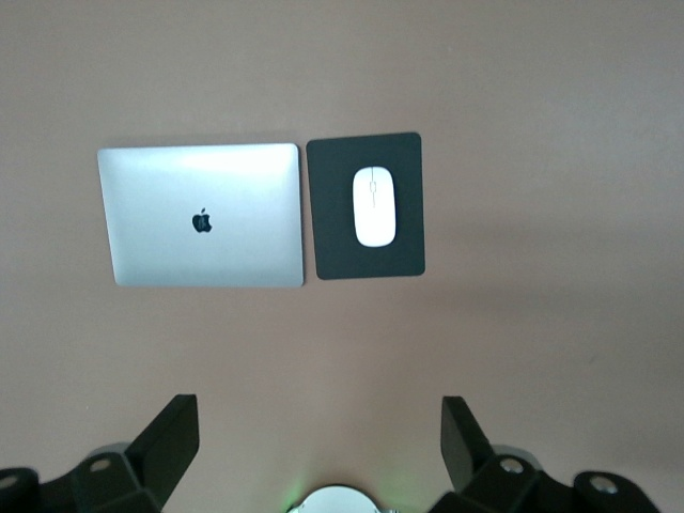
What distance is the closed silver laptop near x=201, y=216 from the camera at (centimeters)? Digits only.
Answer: 62.3
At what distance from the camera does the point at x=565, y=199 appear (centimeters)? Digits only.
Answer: 58.7
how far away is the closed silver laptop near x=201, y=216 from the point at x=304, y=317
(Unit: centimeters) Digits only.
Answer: 22.0
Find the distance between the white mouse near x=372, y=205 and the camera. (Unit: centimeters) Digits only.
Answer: 58.9
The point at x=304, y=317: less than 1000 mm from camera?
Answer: Yes
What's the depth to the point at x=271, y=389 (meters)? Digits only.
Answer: 0.683
